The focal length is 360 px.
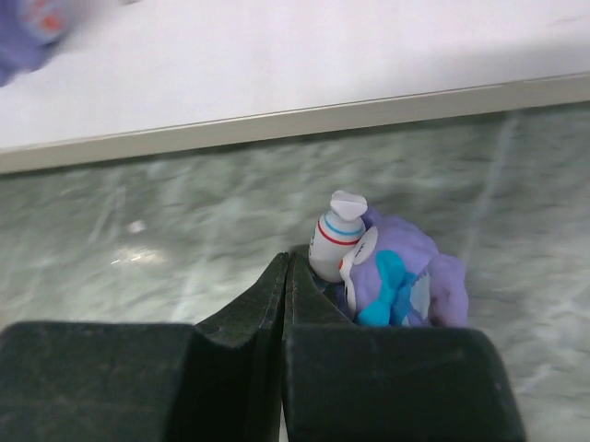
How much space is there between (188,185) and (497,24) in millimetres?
130

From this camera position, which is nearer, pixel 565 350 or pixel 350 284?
pixel 350 284

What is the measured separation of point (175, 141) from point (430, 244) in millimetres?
85

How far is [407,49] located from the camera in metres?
0.09

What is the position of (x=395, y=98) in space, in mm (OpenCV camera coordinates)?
(24, -31, 93)

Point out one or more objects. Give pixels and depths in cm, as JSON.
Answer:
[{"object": "bow toy", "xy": [392, 276], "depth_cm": 10.4}]

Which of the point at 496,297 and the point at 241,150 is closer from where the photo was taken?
the point at 496,297

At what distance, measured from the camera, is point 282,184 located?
160mm

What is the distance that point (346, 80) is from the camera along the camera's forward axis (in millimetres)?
95

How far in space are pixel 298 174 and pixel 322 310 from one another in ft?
0.27

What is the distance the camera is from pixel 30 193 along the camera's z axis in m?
0.18

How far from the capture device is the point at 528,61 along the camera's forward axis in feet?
0.29

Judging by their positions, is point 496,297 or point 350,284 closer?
point 350,284

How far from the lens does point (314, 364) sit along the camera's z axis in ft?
0.10

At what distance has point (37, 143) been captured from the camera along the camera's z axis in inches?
4.12

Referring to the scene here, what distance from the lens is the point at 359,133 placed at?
0.16 meters

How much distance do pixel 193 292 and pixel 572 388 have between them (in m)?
0.15

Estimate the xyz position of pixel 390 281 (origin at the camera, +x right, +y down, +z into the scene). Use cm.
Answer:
(2.5, 1.8, 10.3)
